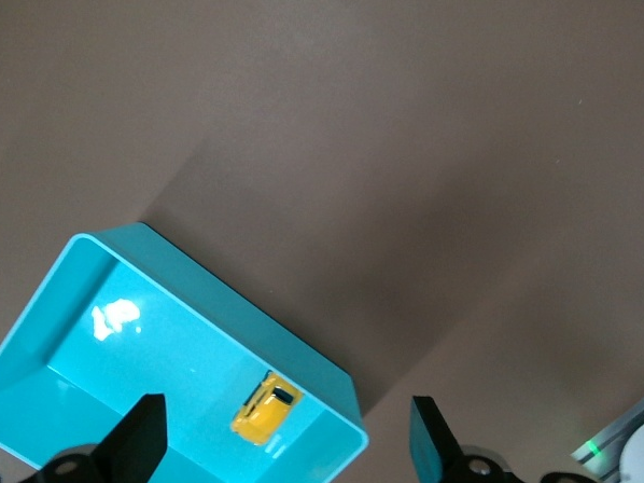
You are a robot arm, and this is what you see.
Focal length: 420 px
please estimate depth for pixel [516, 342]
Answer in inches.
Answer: Around 18.5 inches
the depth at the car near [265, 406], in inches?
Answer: Around 17.6 inches
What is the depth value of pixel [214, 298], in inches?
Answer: Around 15.8 inches
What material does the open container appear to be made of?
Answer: Shiny plastic
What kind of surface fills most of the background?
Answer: A plain, brownish-grey surface
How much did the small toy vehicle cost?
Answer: Can't tell from the photo
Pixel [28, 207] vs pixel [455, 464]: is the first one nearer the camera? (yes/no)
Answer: No
